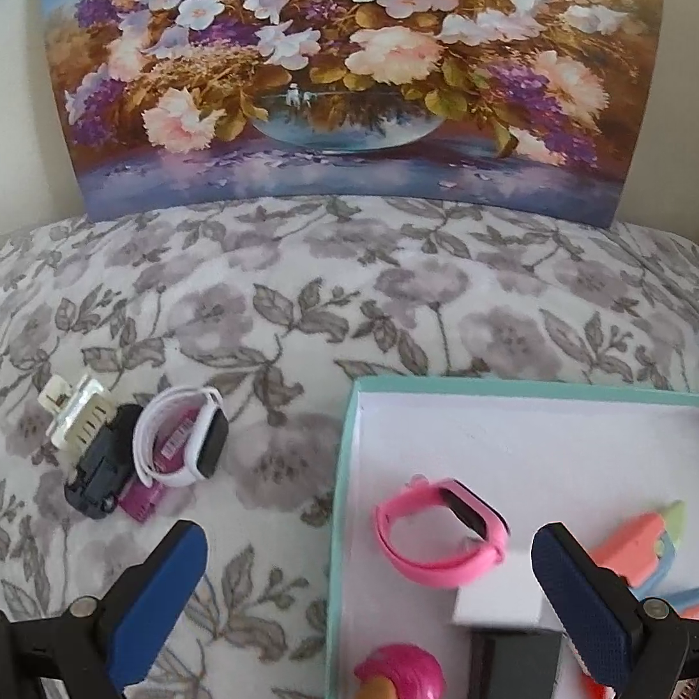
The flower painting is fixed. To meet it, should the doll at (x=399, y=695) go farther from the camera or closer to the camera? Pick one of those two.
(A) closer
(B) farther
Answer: B
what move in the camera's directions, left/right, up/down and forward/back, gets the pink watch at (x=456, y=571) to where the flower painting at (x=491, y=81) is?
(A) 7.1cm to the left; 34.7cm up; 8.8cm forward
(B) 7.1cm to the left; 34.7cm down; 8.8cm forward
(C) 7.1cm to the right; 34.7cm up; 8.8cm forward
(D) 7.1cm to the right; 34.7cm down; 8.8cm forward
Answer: C
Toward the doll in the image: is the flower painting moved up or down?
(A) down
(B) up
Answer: A
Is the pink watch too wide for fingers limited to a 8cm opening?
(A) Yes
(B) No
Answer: B
